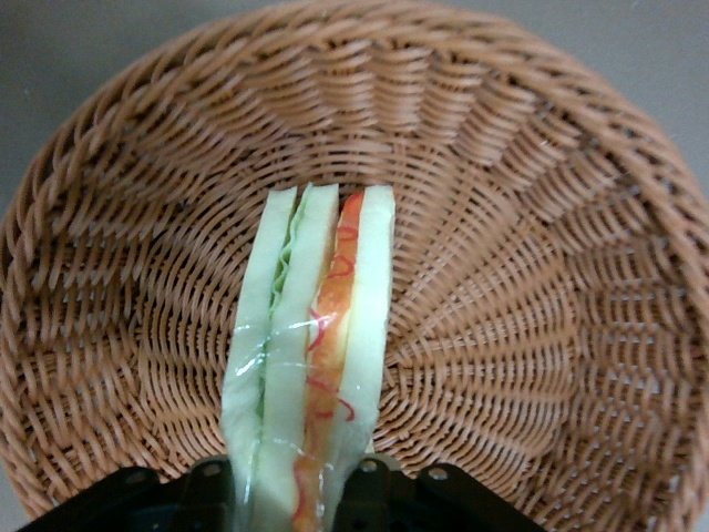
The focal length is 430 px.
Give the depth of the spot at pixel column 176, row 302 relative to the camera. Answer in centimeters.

The depth is 20.4 cm.

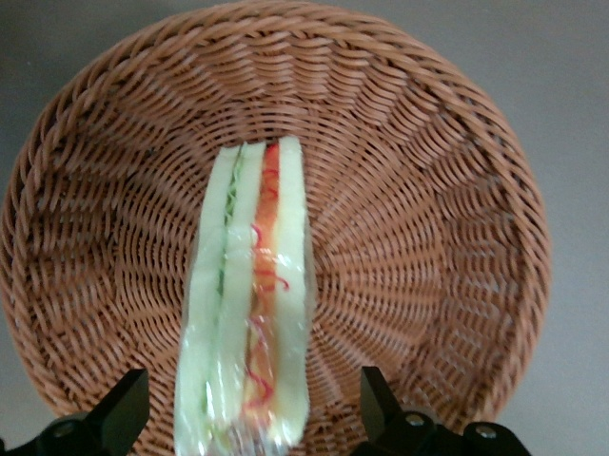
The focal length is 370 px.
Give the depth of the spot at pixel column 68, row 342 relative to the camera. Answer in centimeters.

The depth is 22.0 cm.

